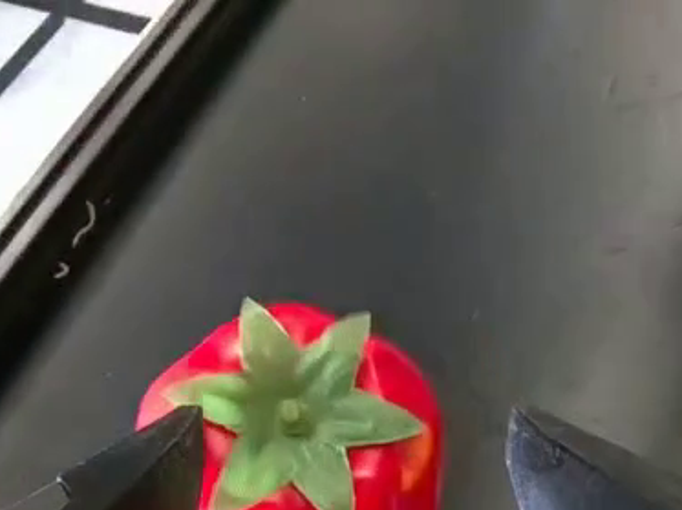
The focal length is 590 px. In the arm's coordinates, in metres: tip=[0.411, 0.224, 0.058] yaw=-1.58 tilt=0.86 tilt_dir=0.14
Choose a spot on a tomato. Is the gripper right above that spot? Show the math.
Tomato: at (291, 454)
Going straight down, the gripper lands at: (366, 444)
Error right in the picture ≈ -0.014 m
Error up in the picture ≈ -0.001 m
Picture right, in the arm's axes = (cos(yaw), sin(yaw)) = (cos(-1.58), sin(-1.58)) = (-0.009, -1.000)
Picture up, in the arm's axes = (-sin(yaw), cos(yaw)) = (1.000, -0.009)
Move = error right × picture right + error up × picture up = -0.014 × (-0.009, -1.000) + (-0.001) × (1.000, -0.009) = (-0.001, 0.014) m
Goal = tip + move = (0.411, 0.224) + (-0.001, 0.014) = (0.410, 0.238) m
Distance to move = √((-0.001)² + 0.014²) = 0.014 m
Lined up (within 0.02 m)? 0.014 < 0.02, so yes
